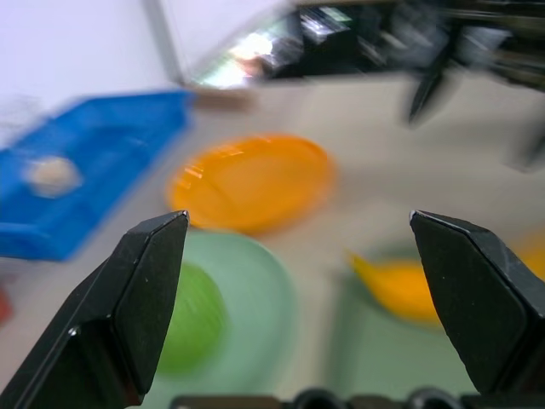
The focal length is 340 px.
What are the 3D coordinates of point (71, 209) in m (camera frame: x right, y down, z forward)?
(-0.216, 0.004, 0.363)

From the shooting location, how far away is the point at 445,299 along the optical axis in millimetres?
85

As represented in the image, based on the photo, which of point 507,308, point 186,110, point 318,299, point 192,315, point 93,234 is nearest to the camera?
point 507,308

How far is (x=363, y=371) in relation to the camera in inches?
8.57

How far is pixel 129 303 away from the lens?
63 mm

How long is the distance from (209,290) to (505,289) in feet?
0.61

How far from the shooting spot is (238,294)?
278 millimetres

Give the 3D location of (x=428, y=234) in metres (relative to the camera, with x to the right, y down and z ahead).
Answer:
(0.043, 0.008, 0.091)

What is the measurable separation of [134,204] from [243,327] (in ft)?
0.82

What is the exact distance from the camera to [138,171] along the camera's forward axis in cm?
47.4

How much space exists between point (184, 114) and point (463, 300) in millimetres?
575

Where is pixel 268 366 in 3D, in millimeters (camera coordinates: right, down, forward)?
(-2, 108, 225)

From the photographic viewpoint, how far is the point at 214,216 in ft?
1.23

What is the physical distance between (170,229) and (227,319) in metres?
0.19

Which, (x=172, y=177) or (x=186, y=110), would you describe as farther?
(x=186, y=110)

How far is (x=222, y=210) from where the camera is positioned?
0.38 m

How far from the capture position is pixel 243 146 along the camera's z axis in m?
0.47

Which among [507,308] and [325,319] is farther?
[325,319]

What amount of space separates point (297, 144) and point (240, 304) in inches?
9.61

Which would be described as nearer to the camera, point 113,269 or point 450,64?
point 113,269

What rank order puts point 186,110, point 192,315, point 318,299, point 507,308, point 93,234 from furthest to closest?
point 186,110 > point 93,234 > point 318,299 > point 192,315 > point 507,308

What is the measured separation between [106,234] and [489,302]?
1.305 ft

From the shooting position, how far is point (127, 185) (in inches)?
17.85
